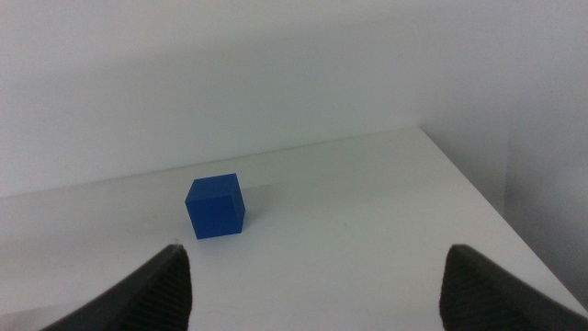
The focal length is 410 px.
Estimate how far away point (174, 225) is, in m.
0.506
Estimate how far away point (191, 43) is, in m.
0.590
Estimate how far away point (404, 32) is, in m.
0.600
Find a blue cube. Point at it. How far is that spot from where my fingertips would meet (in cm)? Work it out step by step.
Where the fingertips would meet: pixel (317, 275), depth ~ 11.9 cm
Blue cube: pixel (215, 205), depth ~ 44.6 cm
Forward = object depth - fingertip depth = 44.6 - 11.9 = 32.7 cm
Right of the fingertips ~ -9.1 cm
Down from the fingertips ~ 1.2 cm
Total distance = sqrt(forward**2 + right**2 + down**2) = sqrt(32.7**2 + (-9.1)**2 + 1.2**2) = 34.0 cm
